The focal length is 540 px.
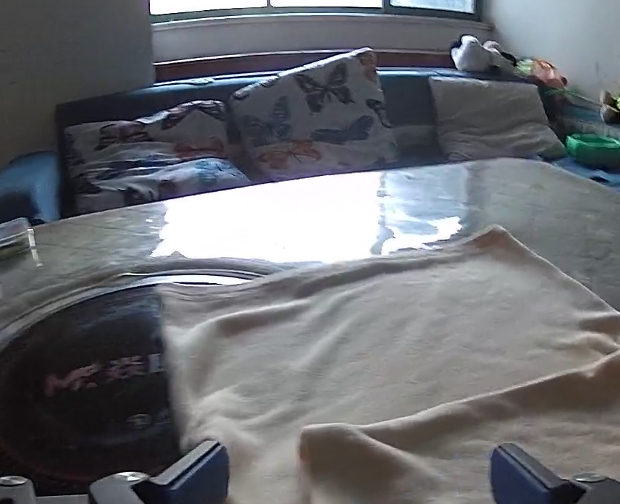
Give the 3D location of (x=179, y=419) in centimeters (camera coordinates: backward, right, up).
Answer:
(-24.6, -6.4, -7.9)

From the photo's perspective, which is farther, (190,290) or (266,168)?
(266,168)

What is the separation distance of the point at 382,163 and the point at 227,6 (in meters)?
1.375

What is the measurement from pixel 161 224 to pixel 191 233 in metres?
0.051

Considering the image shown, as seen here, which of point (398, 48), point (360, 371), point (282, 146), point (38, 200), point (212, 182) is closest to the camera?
point (360, 371)

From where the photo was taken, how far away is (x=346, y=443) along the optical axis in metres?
0.207

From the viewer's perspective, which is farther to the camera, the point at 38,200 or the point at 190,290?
the point at 38,200

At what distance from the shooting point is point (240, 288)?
1.239 ft

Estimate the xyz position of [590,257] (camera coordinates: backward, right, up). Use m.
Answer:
(-0.419, 0.240, 0.000)

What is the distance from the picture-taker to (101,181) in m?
1.675

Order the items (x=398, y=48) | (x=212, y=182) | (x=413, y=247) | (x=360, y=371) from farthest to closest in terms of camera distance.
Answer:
(x=398, y=48) > (x=212, y=182) > (x=413, y=247) > (x=360, y=371)

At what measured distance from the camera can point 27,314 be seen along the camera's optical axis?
1.225ft

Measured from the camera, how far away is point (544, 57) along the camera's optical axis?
8.723ft

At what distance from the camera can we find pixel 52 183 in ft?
5.105

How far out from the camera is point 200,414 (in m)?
0.246

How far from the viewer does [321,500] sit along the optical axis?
181 millimetres

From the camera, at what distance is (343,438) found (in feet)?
0.683

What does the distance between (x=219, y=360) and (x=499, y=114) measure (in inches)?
87.66

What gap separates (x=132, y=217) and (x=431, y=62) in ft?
7.986

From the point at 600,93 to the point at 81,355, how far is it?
269.8 cm

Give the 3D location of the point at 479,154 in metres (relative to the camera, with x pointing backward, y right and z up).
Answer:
(-2.124, 0.686, 0.414)

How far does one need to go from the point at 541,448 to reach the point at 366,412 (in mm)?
83
